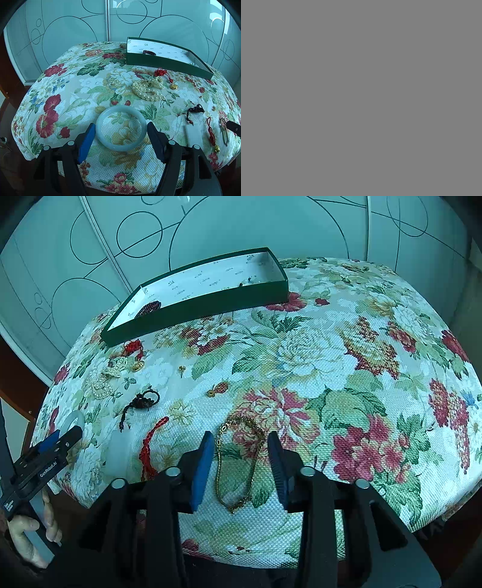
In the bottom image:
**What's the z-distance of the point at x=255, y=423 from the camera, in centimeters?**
~15 centimeters

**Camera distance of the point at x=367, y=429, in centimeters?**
~12 centimeters

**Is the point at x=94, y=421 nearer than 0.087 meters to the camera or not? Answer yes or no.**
no

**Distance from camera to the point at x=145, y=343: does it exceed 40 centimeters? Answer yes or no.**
no

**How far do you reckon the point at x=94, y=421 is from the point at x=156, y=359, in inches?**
~5 inches

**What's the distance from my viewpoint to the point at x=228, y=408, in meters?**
~0.16 meters

